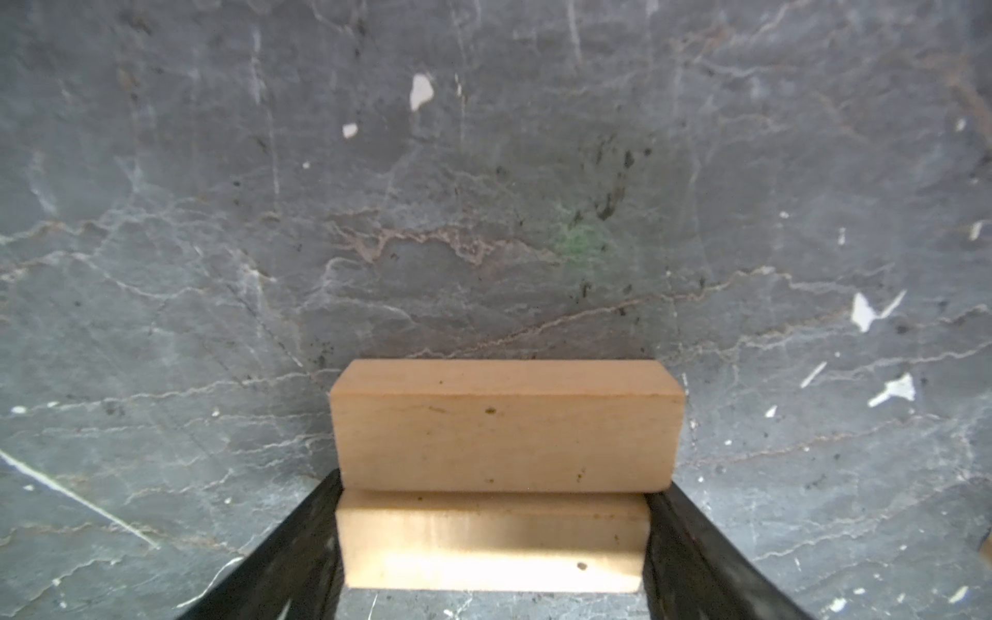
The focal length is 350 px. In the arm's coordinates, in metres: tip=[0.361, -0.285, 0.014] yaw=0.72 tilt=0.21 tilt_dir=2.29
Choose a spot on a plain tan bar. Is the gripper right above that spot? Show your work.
Plain tan bar: pixel (491, 541)
Where the gripper would land: (492, 494)
Offset right in the image ≈ 0.000 m
Offset up in the image ≈ 0.000 m
Image right, in the arm's axes = (cos(yaw), sin(yaw)) = (cos(0.72), sin(0.72)) = (0.752, 0.659)
Image up, in the arm's axes = (-sin(yaw), cos(yaw)) = (-0.659, 0.752)
Move = offset right · image right + offset up · image up = 0.000 · (0.752, 0.659) + 0.000 · (-0.659, 0.752) = (0.000, 0.000) m
Goal = tip + move = (0.361, -0.285) + (0.000, 0.000) = (0.361, -0.285) m
Length of the move = √(0.000² + 0.000²) = 0.000 m
Lined up (within 0.02 m)? 0.000 < 0.02, so yes
